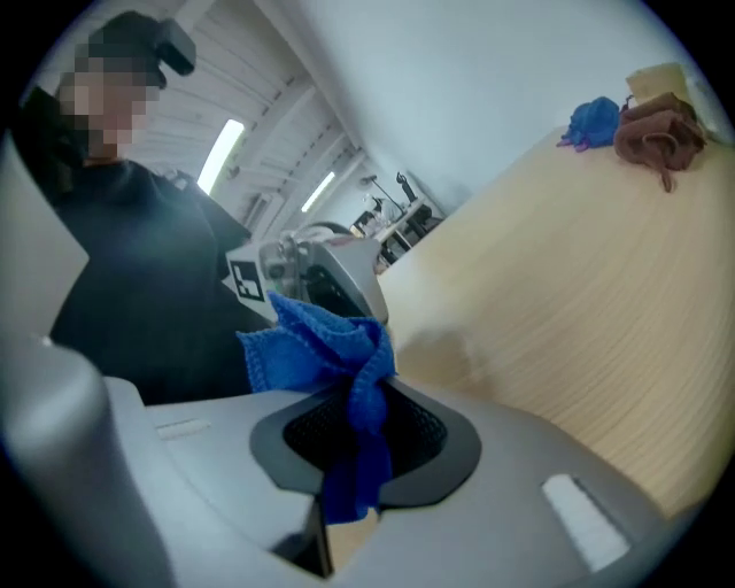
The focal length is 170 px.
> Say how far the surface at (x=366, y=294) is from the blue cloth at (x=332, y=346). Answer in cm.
Roughly 5.9 centimetres in a straight line.
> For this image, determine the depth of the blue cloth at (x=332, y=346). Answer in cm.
It's about 9.4 centimetres away.
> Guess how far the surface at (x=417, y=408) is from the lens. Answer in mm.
Maybe 71 millimetres.
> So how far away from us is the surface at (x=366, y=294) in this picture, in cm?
That's 14.3 centimetres.
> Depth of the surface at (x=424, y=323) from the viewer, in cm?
Approximately 24.0 centimetres.
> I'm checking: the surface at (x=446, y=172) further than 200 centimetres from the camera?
Nope
